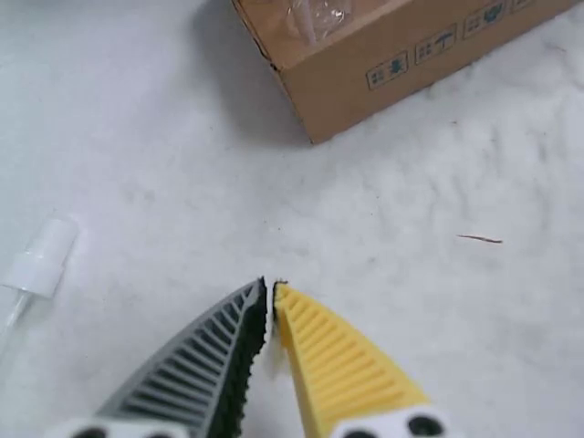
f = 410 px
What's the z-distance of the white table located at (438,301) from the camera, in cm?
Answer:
15.0 cm.
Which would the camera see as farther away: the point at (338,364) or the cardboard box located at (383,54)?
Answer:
The cardboard box located at (383,54).
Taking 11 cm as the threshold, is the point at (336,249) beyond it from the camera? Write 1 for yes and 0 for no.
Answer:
1
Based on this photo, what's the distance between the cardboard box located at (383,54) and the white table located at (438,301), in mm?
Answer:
95 mm.
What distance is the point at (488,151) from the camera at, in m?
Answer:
0.165 m.
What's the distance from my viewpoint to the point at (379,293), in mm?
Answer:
158 mm.
